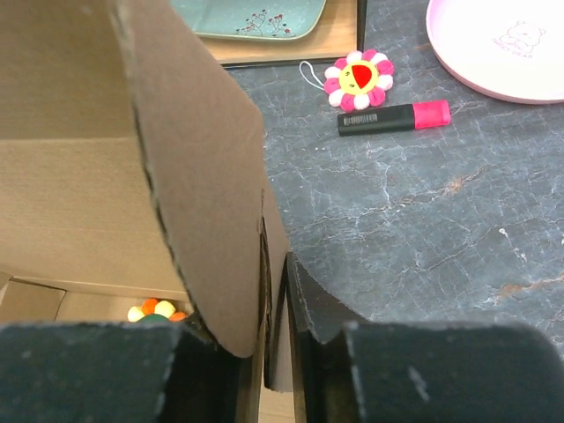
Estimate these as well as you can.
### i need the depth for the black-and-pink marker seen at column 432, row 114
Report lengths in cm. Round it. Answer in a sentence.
The black-and-pink marker seen at column 432, row 114 lies at roughly 33cm from the camera.

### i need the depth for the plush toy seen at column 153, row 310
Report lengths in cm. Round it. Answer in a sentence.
The plush toy seen at column 153, row 310 lies at roughly 31cm from the camera.

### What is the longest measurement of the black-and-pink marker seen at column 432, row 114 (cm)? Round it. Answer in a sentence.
From one end to the other, the black-and-pink marker seen at column 432, row 114 is roughly 11cm.

